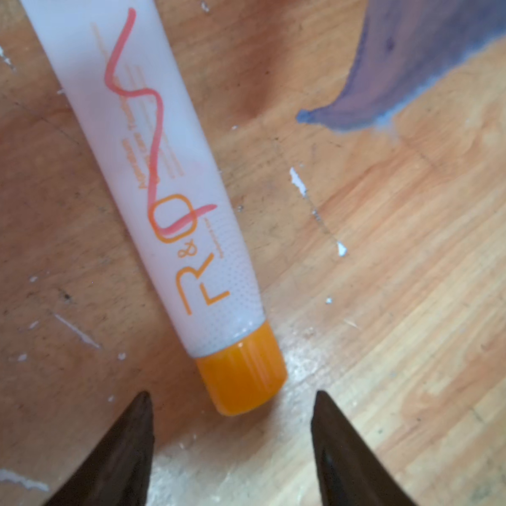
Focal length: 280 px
what depth is the tube at column 104, row 41 at
Use cm. No need to be exact.
Answer: 9 centimeters.
what depth is the red squiggle at column 185, row 220 at
Use cm. No need to be exact.
Answer: 9 centimeters.
up or down in the picture so the gripper points at the red squiggle at column 185, row 220
Answer: Up.
Check the wrist cam and decide if the hand goes up or down to aim at the tube at column 104, row 41.
Answer: Up.
left or right of the gripper, the red squiggle at column 185, row 220?
Answer: Left.
How much do the fingers need to go left or right to get in line with the tube at column 104, row 41? Use cm. No need to be exact.
Answer: Left by 4 centimeters.
